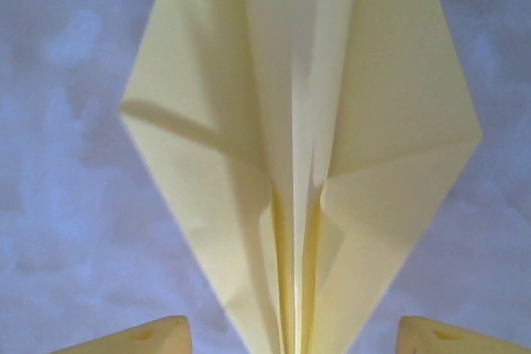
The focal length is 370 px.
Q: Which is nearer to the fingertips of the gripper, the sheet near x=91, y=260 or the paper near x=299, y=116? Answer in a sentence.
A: The paper is nearest.
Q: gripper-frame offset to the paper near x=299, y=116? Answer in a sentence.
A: It's 0.2 cm right, 4.2 cm up and 5.2 cm forward in the gripper's frame.
